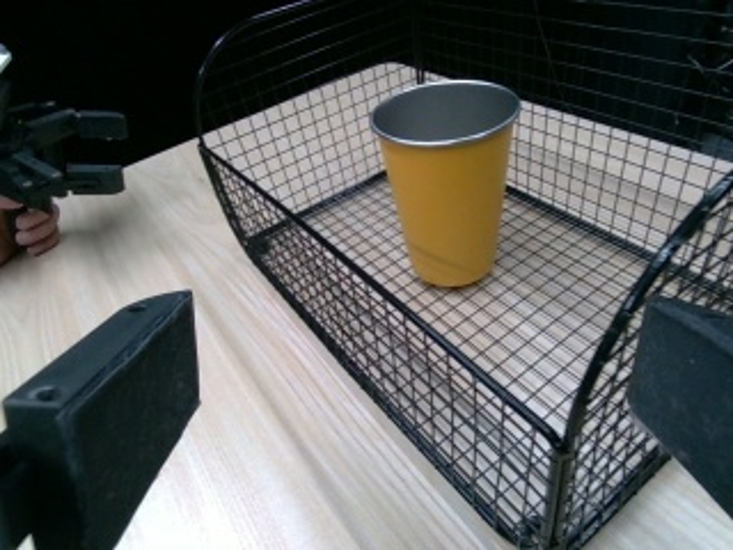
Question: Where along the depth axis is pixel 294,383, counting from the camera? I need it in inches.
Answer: 12.1

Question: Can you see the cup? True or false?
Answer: true

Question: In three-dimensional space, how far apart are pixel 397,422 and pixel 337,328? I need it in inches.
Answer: 3.4

